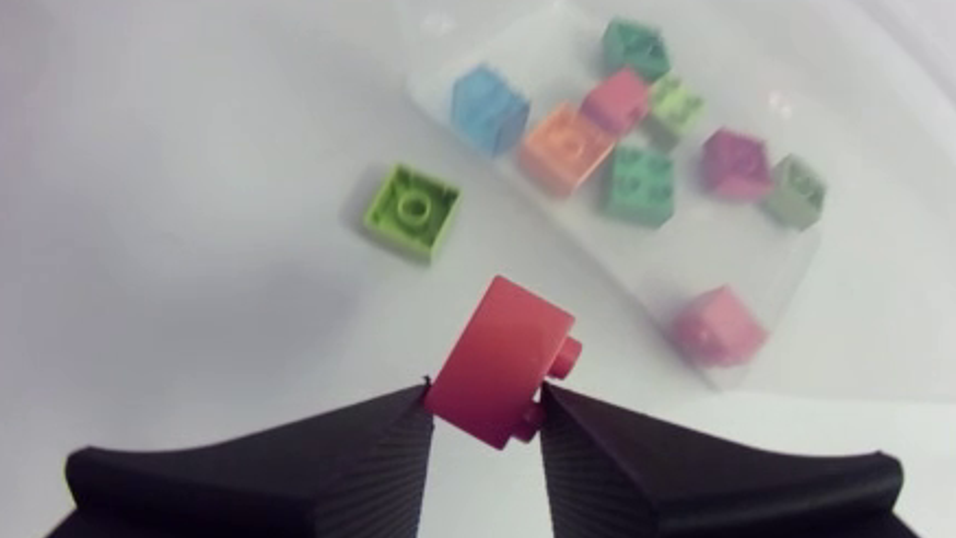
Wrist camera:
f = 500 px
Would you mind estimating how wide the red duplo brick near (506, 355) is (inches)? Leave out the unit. 0.8
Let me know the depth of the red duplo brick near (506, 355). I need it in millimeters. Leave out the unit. 101
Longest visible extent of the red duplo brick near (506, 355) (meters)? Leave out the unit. 0.032
